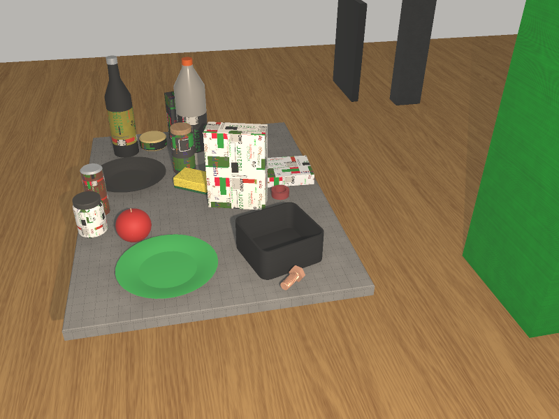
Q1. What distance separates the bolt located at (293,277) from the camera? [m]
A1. 1.15 m, roughly.

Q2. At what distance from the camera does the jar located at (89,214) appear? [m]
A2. About 1.26 m.

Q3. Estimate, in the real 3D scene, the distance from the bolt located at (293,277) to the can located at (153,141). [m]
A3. My estimate is 0.76 m.

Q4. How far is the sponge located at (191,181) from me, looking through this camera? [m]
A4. Close to 1.47 m.

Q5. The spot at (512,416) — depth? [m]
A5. Estimated at 1.97 m.

